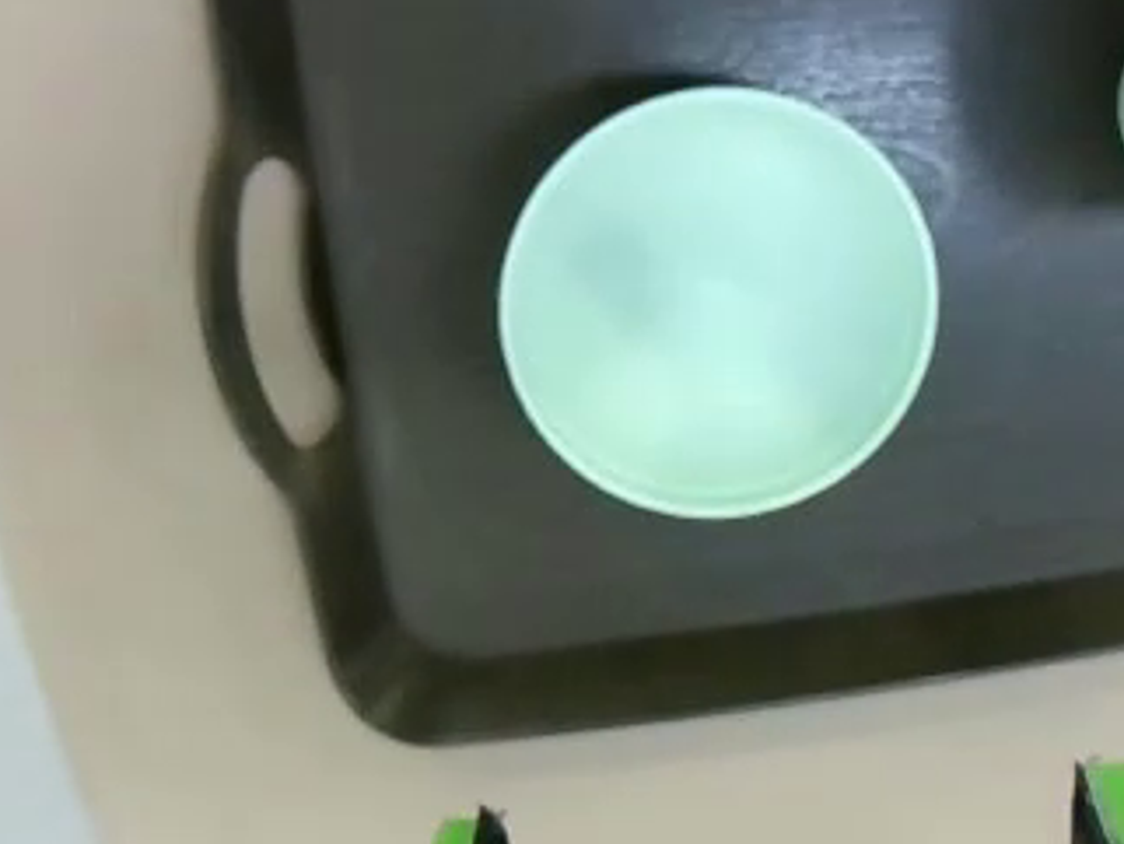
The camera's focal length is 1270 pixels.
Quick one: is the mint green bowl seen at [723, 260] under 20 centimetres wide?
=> yes
